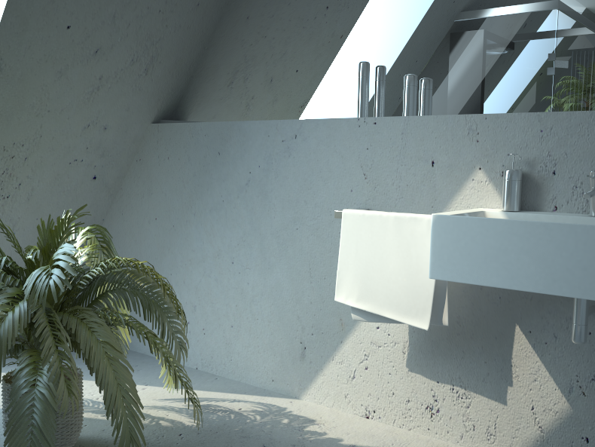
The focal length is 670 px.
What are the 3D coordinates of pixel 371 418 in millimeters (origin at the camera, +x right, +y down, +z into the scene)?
(304, 799, 2732)

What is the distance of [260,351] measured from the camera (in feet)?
10.1

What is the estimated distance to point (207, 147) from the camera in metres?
3.20

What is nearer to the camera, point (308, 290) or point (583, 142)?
point (583, 142)

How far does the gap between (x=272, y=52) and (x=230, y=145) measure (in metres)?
0.47

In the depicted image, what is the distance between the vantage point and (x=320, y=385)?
9.45 feet

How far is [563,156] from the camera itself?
221 cm

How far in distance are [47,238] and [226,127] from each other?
1127mm

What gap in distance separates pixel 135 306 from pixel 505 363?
52.6 inches

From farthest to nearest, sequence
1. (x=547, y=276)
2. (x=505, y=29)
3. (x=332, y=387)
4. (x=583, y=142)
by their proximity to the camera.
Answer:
(x=332, y=387) → (x=505, y=29) → (x=583, y=142) → (x=547, y=276)

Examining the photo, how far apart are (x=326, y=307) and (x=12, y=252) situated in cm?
170

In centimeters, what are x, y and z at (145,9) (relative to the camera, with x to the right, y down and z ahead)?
(-66, -94, 292)

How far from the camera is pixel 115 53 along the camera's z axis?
9.78ft

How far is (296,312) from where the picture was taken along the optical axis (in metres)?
2.94

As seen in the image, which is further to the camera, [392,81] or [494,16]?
[392,81]

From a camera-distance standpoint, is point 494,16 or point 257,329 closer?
point 494,16

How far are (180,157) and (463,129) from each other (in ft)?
4.87

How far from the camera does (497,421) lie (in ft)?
7.90

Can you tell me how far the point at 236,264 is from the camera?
3135 millimetres

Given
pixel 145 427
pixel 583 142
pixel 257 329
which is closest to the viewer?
pixel 583 142

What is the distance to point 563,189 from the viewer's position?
2.22 metres

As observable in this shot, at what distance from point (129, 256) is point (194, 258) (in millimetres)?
501

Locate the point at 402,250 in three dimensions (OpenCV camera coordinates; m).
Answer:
(0.37, 0.10, 2.36)
